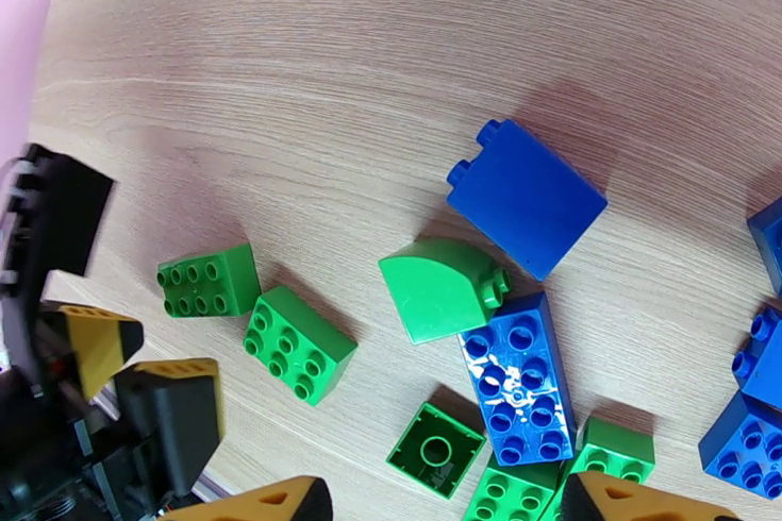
To reach the curved green lego at (442, 287), which vertical direction in the picture must the blue two-by-four lego at (516, 379) travel?
(A) up
(B) down
A
gripper needs to avoid the blue two-by-four lego at (516, 379) — move left or right?
(A) left
(B) right
A
